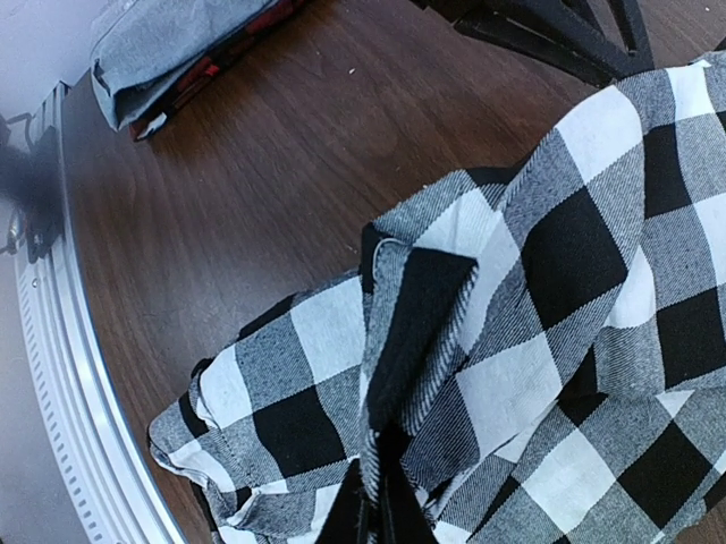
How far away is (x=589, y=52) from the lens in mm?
112

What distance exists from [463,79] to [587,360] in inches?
7.03

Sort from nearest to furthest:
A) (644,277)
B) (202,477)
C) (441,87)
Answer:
(644,277)
(202,477)
(441,87)

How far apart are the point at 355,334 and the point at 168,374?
5.85 inches

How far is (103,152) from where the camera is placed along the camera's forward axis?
12.35 inches

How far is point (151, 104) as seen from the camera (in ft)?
0.848

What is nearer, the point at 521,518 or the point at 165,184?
the point at 521,518

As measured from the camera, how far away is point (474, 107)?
0.212 meters

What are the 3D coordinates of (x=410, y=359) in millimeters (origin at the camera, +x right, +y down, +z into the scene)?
(11, 25, 103)

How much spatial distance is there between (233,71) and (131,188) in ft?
0.435

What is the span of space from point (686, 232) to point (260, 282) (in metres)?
0.231

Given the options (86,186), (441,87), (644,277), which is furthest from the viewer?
(86,186)

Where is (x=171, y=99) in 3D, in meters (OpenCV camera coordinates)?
(-0.164, -0.142, 0.271)

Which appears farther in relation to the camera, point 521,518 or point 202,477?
point 202,477

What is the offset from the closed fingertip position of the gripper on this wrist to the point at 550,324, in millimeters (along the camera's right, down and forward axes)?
(64, -35, 35)

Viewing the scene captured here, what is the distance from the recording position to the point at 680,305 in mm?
131

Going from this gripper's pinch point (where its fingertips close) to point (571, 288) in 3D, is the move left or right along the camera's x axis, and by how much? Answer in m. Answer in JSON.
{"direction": "right", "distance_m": 0.071}

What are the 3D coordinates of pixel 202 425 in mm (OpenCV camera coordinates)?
(-94, 88, 192)

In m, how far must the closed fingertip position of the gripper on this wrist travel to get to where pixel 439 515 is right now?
0.089

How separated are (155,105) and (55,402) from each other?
28.5cm

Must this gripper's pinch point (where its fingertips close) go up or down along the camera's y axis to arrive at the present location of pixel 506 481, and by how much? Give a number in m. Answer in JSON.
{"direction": "down", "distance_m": 0.043}

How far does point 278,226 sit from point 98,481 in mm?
264

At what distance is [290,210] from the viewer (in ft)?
0.758

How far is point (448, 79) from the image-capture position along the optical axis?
22.1cm

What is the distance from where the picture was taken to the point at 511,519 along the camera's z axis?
14.6cm

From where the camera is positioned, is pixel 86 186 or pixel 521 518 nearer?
pixel 521 518

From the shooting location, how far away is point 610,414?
0.470 feet
